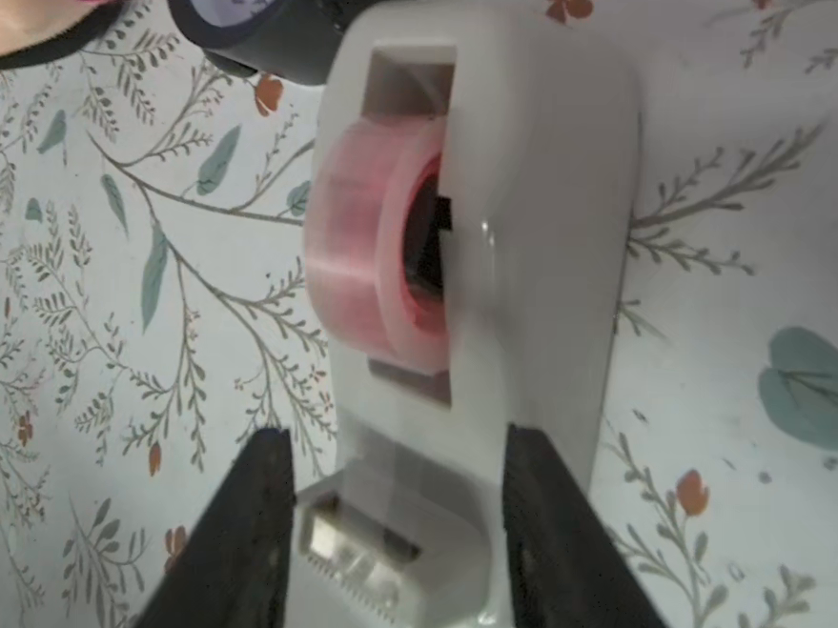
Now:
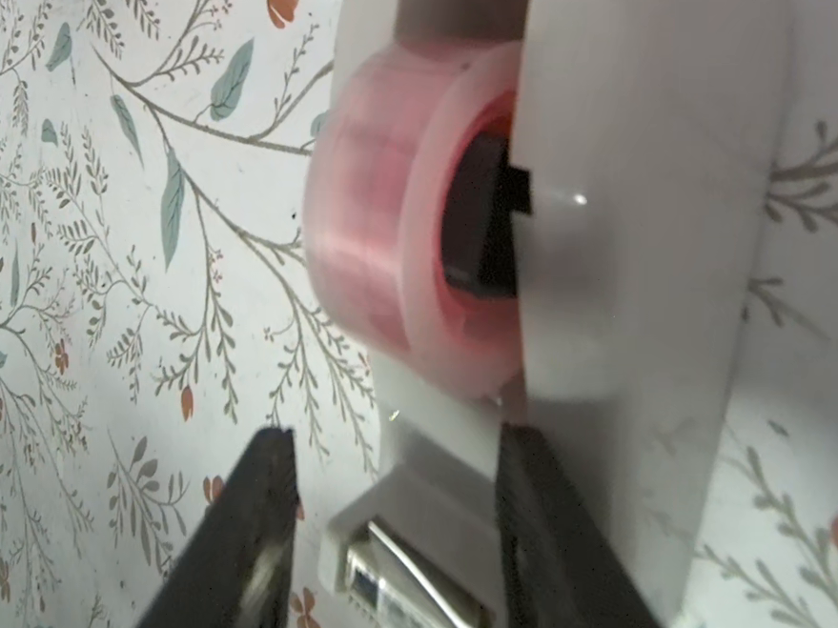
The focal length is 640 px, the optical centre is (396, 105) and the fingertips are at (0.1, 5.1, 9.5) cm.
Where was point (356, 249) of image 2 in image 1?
[342, 268]
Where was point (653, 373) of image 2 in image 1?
[551, 372]
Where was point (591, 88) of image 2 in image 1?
[500, 147]
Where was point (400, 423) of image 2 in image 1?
[358, 424]
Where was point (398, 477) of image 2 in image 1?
[355, 468]
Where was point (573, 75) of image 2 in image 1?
[487, 137]
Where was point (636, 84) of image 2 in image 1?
[524, 144]
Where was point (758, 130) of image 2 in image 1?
[620, 190]
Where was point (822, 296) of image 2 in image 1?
[665, 311]
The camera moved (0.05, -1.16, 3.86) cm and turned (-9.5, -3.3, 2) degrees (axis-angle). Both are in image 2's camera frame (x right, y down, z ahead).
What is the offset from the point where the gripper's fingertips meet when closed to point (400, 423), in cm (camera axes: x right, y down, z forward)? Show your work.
Same point in image 1: (358, 424)
Lens distortion: small
With the camera's turn undone = (358, 424) rotated by (9.5, 3.3, -2) degrees = (405, 301)
Disparity in y = 301 − 423 = -122 px
Pixels from centre = 301 − 105 = 196 px
Depth = (focal length × move down − pixels from centre × move ahead) ÷ disparity = (640 × (-1.16) − 196 × 3.86) ÷ (-122) = (-742.4 − 756.56) ÷ (-122) = -1498.96 ÷ (-122) = 12.3 cm
Right of the camera ≈ 0.1 cm
Down from the camera ≈ 5.7 cm
Offset = (right, down, depth) − fingertips = (0.1, 5.7, 12.3) − (0.1, 5.1, 9.5) = (0.0, 0.6, 2.8) cm
Between the fingers? no
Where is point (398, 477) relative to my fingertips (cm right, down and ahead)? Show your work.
Same point in image 1: (355, 468)
Lens distortion: small
With the camera's turn undone = (355, 468) rotated by (9.5, 3.3, -2) degrees = (404, 339)
Disparity in y = 339 − 477 = -138 px
Pixels from centre = 339 − 105 = 234 px
Depth = (focal length × move down − pixels from centre × move ahead) ÷ disparity = (640 × (-1.16) − 234 × 3.86) ÷ (-138) = (-742.4 − 903.24) ÷ (-138) = -1645.64 ÷ (-138) = 11.9 cm
Right of the camera ≈ 0.0 cm
Down from the camera ≈ 6.5 cm
Offset = (right, down, depth) − fingertips = (0.0, 6.5, 11.9) − (0.1, 5.1, 9.5) = (-0.1, 1.4, 2.4) cm
Between the fingers? no
